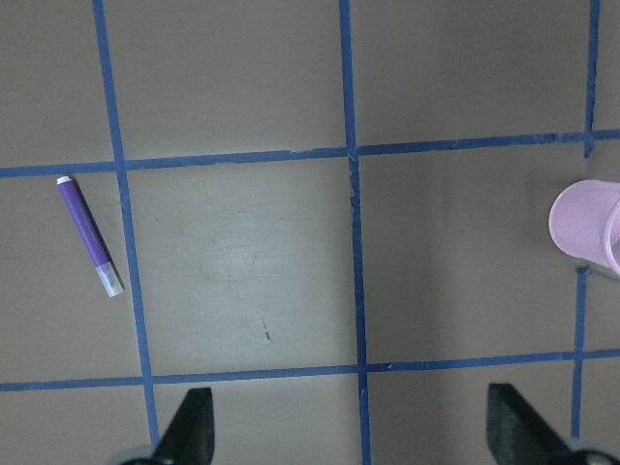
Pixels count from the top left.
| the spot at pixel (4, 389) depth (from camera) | 50.9 centimeters |
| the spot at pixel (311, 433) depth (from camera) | 51.7 centimeters |
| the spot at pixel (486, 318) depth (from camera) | 49.3 centimeters |
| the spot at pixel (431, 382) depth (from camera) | 50.6 centimeters |
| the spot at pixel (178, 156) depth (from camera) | 46.5 centimeters |
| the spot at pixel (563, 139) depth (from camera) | 46.0 centimeters |
